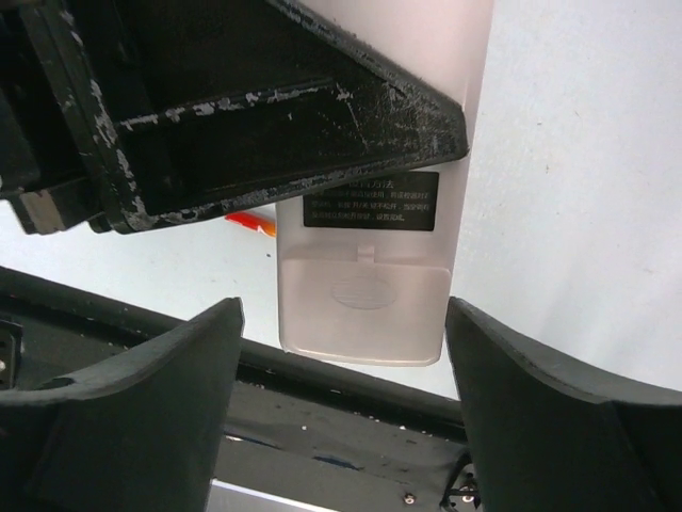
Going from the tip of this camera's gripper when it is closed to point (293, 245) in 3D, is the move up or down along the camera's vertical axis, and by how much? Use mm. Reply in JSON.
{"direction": "up", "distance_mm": 21}

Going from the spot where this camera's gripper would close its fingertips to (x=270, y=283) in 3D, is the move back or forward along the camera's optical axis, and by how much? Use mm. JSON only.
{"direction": "forward", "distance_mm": 191}

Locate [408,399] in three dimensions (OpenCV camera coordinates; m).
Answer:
(0.057, 0.129, 0.380)

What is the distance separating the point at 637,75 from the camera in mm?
280

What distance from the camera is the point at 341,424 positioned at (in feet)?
1.259

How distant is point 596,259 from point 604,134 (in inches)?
3.76

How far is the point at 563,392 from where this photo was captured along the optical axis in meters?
0.069

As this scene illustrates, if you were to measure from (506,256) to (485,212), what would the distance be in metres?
0.041

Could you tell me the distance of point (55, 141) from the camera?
9.6 cm

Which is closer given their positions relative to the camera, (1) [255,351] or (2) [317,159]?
(2) [317,159]

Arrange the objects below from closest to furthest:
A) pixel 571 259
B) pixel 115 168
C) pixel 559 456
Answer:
pixel 559 456, pixel 115 168, pixel 571 259

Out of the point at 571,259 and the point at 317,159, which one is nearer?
the point at 317,159

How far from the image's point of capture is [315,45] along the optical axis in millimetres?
94

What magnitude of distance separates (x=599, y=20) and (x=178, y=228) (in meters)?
0.331

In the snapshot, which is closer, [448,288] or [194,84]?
[194,84]

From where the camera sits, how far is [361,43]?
0.098 m

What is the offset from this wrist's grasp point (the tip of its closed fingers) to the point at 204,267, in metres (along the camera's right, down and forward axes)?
(-0.113, -0.010, 0.187)

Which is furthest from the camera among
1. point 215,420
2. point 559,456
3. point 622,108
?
point 622,108

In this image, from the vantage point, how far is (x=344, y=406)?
38.1 cm

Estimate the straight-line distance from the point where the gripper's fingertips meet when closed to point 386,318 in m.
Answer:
0.026

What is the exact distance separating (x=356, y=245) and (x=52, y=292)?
34.3cm

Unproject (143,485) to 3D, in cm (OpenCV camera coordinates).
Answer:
(-3.9, 4.3, 7.8)

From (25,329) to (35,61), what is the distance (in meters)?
0.356

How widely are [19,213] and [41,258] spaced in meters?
0.296

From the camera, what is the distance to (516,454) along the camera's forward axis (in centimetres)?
8.8

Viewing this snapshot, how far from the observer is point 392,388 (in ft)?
1.238

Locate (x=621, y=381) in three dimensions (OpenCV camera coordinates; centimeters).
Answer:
(5.1, 2.3, 7.6)
